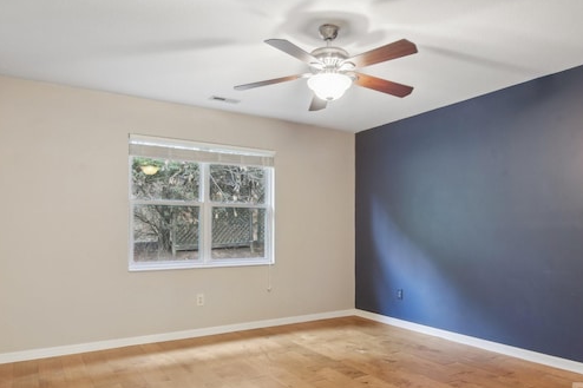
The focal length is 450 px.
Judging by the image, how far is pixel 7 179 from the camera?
150 inches

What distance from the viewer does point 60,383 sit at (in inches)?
127

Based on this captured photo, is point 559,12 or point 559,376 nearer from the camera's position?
point 559,12

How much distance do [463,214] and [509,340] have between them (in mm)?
1218

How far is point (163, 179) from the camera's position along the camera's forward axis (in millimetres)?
4594

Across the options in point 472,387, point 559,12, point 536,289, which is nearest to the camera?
point 559,12

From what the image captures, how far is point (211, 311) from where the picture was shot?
15.3ft

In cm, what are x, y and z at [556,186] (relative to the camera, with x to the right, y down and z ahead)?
(216, -6, 352)

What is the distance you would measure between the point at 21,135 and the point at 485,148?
4101 mm

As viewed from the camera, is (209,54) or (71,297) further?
(71,297)

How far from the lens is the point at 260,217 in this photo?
516 cm

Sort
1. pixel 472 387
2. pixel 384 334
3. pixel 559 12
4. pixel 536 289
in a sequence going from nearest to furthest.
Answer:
1. pixel 559 12
2. pixel 472 387
3. pixel 536 289
4. pixel 384 334

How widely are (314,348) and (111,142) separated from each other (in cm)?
268

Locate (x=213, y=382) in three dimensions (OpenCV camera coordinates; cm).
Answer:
(-56, 135, 321)

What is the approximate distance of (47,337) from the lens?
3.87m

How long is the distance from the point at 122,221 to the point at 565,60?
13.1ft

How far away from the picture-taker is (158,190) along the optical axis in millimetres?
4564

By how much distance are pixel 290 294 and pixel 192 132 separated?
83.7 inches

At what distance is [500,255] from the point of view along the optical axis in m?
3.92

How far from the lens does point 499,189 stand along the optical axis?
397 centimetres

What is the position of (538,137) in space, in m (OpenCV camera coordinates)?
(2.09, -0.48, 3.66)

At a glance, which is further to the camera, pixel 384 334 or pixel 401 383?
pixel 384 334

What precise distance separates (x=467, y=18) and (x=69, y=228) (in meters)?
3.58
